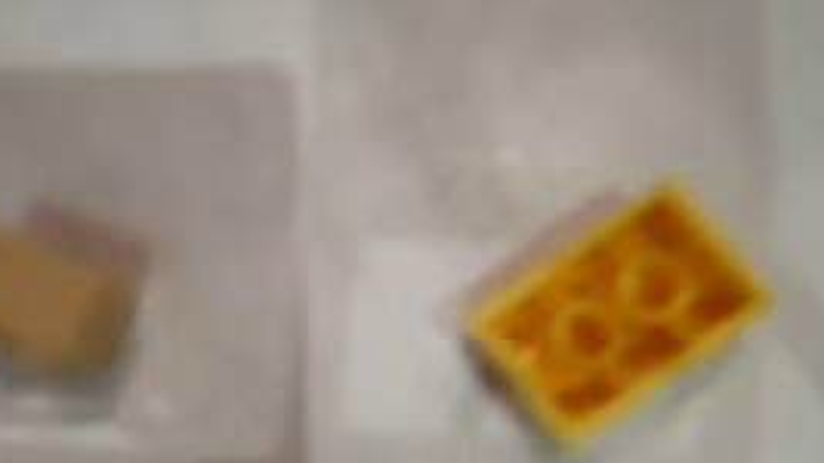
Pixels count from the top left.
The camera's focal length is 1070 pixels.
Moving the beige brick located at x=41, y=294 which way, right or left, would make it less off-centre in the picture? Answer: right
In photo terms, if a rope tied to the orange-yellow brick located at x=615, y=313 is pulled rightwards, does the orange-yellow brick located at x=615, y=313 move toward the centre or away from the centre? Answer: away from the centre
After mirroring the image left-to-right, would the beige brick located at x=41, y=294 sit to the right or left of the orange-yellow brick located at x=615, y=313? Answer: right
